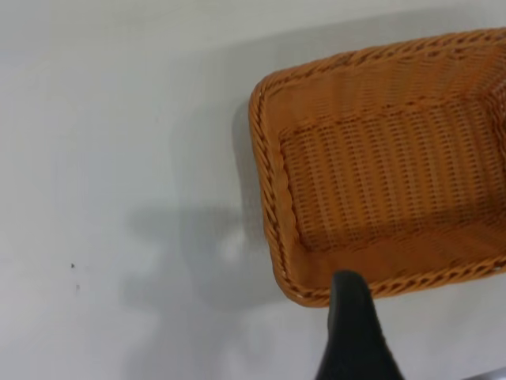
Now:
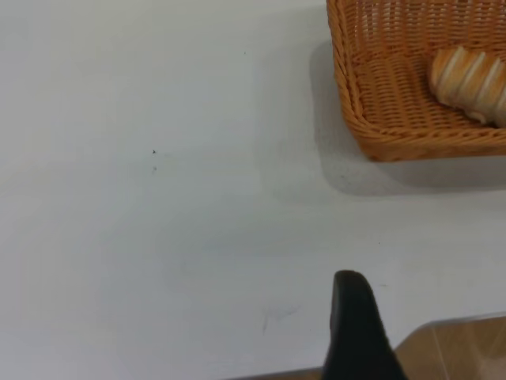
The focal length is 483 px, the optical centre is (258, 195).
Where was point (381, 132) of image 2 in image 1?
[312, 296]
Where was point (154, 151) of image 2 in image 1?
[73, 265]
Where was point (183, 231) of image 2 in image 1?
[118, 357]
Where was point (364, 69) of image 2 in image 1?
[292, 146]
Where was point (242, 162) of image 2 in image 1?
[170, 269]
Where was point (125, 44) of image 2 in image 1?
[7, 118]
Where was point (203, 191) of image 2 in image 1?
[133, 308]
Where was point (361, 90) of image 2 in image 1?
[290, 176]
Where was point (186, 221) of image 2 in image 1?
[120, 345]
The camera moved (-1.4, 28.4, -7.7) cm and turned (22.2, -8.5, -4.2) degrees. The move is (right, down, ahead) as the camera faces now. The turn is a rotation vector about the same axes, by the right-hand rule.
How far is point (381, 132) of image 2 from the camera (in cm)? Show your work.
Match in image 1: (312, 296)
Lens distortion: small
Corrected for the turn = (312, 296) rotated by (-22.2, 8.5, 4.2) degrees = (387, 536)
Parallax in y = 536 - 132 = 404 px
Pixels from centre = 536 - 195 = 341 px
Depth = (focal length * move down - pixels from centre * move ahead) / parallax = (483 * 28.4 - 341 * (-7.7)) / 404 = (13717.2 - (-2625.7)) / 404 = 16342.9 / 404 = 40.5 cm
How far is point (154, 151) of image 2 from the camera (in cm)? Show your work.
Match in image 1: (73, 265)
Lens distortion: small
Corrected for the turn = (73, 265) rotated by (-22.2, 8.5, 4.2) degrees = (121, 456)
Parallax in y = 456 - 151 = 305 px
Pixels from centre = 456 - 195 = 261 px
Depth = (focal length * move down - pixels from centre * move ahead) / parallax = (483 * 28.4 - 261 * (-7.7)) / 305 = (13717.2 - (-2009.7)) / 305 = 15726.9 / 305 = 51.6 cm
